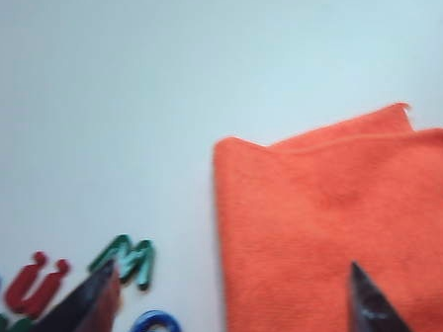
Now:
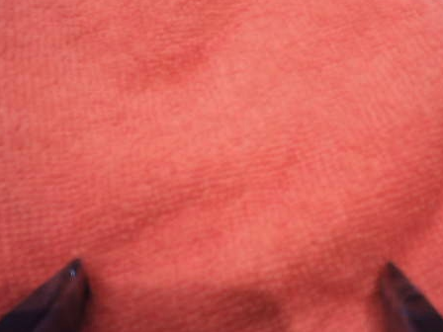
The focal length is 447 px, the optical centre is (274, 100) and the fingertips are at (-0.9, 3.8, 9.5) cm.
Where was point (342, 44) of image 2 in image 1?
[434, 202]
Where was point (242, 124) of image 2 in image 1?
[382, 236]
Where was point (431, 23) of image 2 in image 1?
out of view
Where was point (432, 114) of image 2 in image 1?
out of view
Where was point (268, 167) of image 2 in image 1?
[397, 260]
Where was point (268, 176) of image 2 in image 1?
[397, 264]
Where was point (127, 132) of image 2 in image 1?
[321, 232]
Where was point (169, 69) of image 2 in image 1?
[341, 201]
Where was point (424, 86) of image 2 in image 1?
out of view
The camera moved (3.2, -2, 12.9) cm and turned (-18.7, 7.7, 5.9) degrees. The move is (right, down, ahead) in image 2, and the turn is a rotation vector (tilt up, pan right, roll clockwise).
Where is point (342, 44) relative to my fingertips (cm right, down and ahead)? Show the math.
Match in image 1: (434, 202)
Lens distortion: small, but the shift is too small to rely on once the turn is undone
Depth by eye ≈ 13.0 cm
Right of the camera = (x - centre x) × depth / focal length = (342 - 274) × 13.0 / 447 = 2.0 cm
Down from the camera = (y - centre y) × depth / focal length = (44 - 100) × 13.0 / 447 = -1.6 cm
From the fingertips = (right, down, depth) - fingertips = (2.0, -1.6, 13.0) - (-0.9, 3.8, 9.5) = (2.9, -5.4, 3.5) cm
If I closed now, would that point be between the fingertips? no
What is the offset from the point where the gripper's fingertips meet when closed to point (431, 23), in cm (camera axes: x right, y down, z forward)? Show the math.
Match in image 1: out of view, so can't triangulate
Depth by eye ≈ 13.1 cm
Right of the camera = (x - centre x) × depth / focal length = (431 - 274) × 13.1 / 447 = 4.6 cm
Down from the camera = (y - centre y) × depth / focal length = (23 - 100) × 13.1 / 447 = -2.3 cm
From the fingertips = (right, down, depth) - fingertips = (4.6, -2.3, 13.1) - (-0.9, 3.8, 9.5) = (5.5, -6.1, 3.6) cm
If I closed now, would that point be between the fingertips? no
